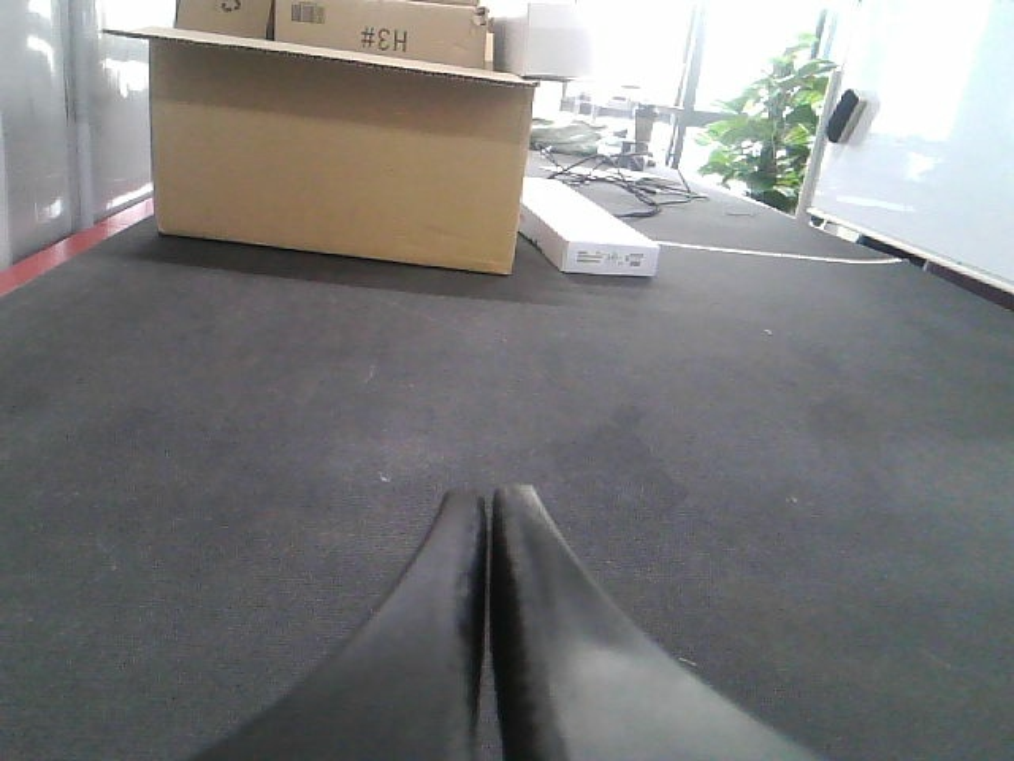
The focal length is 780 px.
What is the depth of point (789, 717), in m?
0.347
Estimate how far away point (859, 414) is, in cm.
69.7
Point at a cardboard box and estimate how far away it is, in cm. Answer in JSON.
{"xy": [290, 146], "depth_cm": 93.9}
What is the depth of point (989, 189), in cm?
127.2
